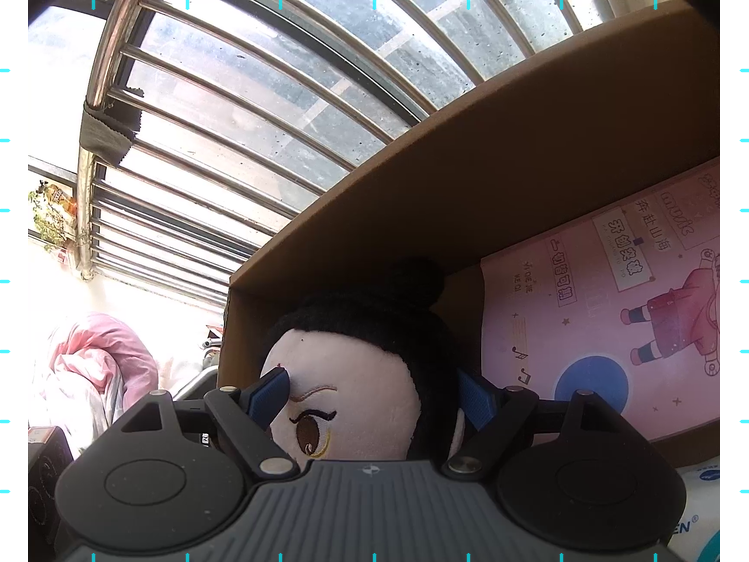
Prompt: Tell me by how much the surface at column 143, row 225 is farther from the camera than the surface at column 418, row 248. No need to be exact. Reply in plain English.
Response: The surface at column 143, row 225 sits 61 centimeters further back.

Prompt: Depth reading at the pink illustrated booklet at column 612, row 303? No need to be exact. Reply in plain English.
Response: Its depth is about 12 centimeters.

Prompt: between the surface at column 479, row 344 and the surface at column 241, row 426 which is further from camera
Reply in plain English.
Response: That would be the surface at column 479, row 344.

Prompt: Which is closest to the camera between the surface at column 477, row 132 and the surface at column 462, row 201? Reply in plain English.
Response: Looks like the surface at column 477, row 132.

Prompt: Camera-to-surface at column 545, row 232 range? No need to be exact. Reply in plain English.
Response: Estimated at 17 centimeters.

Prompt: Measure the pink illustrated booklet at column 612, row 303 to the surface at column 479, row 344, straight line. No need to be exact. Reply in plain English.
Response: approx 8 centimeters

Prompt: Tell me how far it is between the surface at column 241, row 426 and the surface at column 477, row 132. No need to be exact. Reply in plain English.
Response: Straight line: 14 centimeters.

